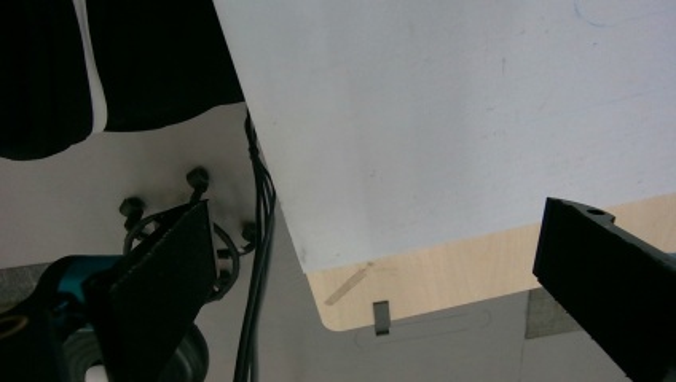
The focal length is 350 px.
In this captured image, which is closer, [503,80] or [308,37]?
[308,37]

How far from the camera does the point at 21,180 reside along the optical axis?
1.051 metres

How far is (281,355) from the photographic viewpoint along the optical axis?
1.481 m

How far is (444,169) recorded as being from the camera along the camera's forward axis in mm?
370

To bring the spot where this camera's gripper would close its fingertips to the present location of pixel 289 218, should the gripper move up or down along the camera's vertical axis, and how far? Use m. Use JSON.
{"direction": "down", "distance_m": 0.024}

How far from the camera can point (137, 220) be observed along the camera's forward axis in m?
1.088

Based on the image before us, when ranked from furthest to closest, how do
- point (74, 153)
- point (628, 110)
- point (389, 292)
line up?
point (74, 153), point (389, 292), point (628, 110)

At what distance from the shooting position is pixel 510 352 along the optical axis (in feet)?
5.205

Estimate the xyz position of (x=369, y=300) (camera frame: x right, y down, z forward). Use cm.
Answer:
(4.3, 14.8, 46.7)

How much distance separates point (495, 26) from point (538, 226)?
0.256 metres

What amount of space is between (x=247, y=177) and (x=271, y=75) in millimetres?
835

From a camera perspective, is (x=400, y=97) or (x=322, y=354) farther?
(x=322, y=354)

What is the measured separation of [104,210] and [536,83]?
123.9 cm

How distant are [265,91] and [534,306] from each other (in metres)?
1.586

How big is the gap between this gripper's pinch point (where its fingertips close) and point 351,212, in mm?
271

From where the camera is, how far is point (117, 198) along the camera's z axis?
43.35 inches

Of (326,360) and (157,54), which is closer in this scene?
(157,54)

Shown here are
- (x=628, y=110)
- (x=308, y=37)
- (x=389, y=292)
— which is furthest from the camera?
(x=389, y=292)

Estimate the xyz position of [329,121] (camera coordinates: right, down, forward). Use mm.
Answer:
(-8, -67, 337)

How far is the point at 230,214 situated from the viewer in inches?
45.59

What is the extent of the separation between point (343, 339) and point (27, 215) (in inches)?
47.95

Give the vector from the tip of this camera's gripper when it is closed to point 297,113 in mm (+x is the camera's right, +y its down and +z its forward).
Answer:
(-47, -80, 218)

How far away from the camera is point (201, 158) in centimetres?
107.1

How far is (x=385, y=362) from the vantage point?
5.091 feet

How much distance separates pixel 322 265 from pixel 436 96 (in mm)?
225

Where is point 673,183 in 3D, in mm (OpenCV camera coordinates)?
(393, -8, 403)

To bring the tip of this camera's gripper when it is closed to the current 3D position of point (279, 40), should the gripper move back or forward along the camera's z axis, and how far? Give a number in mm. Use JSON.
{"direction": "forward", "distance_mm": 187}
